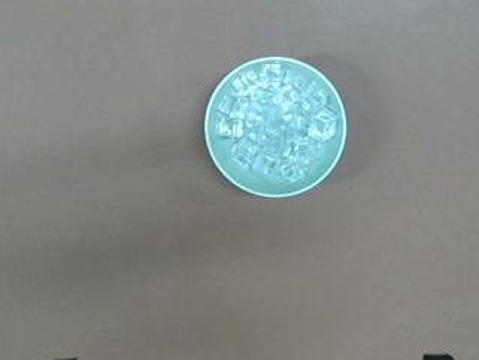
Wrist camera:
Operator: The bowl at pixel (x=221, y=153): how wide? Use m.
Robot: 0.135
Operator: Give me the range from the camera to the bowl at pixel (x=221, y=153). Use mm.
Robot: 563
